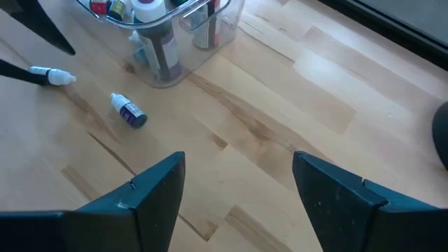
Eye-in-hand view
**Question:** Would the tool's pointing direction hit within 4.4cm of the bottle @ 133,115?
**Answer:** No

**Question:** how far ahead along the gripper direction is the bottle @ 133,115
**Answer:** Roughly 5.1in

